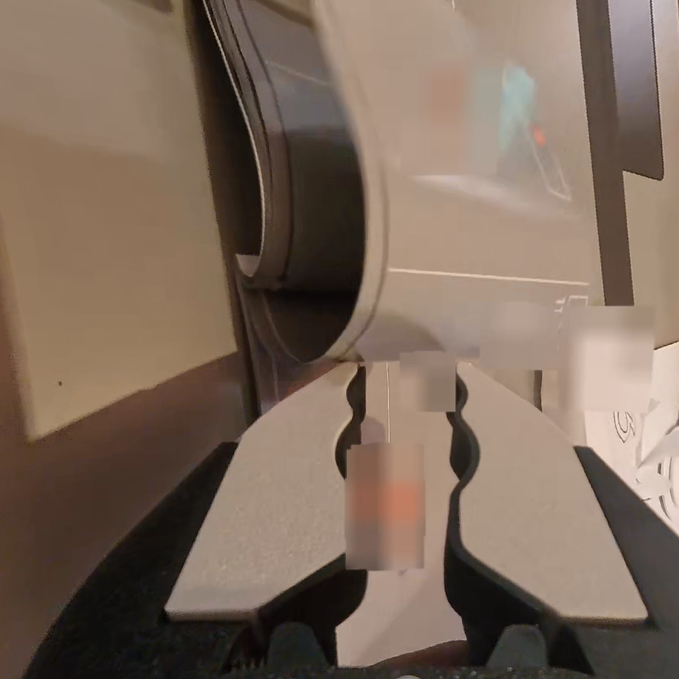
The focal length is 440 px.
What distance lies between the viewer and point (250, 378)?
16.4 centimetres

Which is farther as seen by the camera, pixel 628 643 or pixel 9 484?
pixel 9 484

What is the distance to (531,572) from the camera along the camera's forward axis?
60 mm

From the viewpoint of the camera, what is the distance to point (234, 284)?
0.545 ft

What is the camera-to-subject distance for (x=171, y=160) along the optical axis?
0.530 feet

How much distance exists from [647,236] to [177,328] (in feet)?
1.214

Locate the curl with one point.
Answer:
(365, 216)

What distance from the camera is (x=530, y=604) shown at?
5.6 centimetres

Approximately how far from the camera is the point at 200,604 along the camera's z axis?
62 mm

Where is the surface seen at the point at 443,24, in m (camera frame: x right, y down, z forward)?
(0.031, -0.086, 0.134)

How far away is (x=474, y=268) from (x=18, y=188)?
0.409 feet

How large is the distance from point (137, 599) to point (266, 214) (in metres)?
0.103

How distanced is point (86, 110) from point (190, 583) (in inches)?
5.54

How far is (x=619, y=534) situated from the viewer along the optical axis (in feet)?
0.211

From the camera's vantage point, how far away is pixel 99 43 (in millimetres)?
156

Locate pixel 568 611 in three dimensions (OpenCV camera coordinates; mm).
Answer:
(33, 39, 54)
